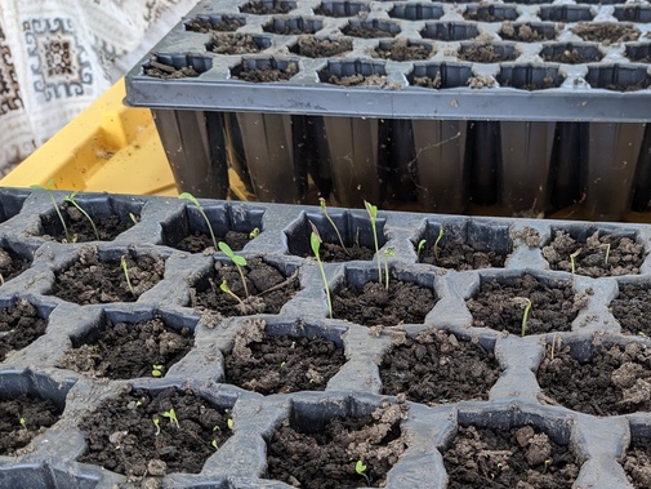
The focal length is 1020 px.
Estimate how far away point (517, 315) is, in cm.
33.8
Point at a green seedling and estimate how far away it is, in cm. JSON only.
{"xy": [322, 271], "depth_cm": 34.1}
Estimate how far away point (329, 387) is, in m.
0.306
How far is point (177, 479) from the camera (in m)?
0.279
